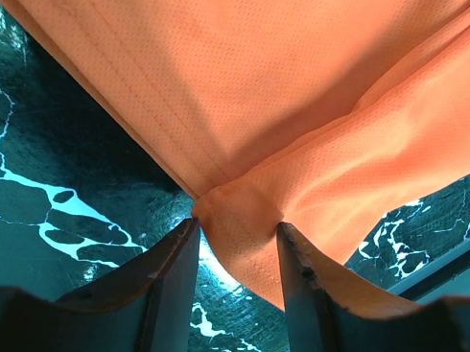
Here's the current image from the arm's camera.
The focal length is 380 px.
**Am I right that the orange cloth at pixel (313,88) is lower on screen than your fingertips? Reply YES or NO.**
NO

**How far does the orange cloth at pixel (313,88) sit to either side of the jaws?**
right 1 inch

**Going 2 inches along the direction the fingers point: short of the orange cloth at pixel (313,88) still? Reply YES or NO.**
NO

